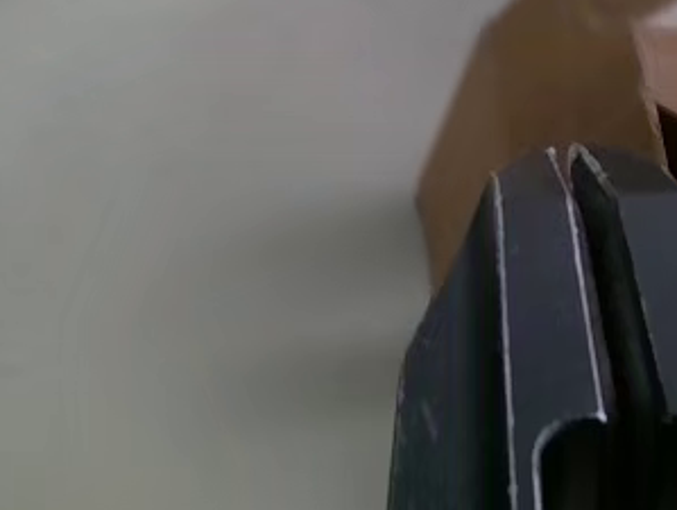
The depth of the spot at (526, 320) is six centimetres.
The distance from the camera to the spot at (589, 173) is eight centimetres.
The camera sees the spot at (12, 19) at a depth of twenty-three centimetres.
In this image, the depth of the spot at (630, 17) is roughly twelve centimetres.
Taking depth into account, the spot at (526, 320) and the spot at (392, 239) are fifteen centimetres apart.
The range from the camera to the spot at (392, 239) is twenty-one centimetres.
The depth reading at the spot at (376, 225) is twenty-one centimetres.
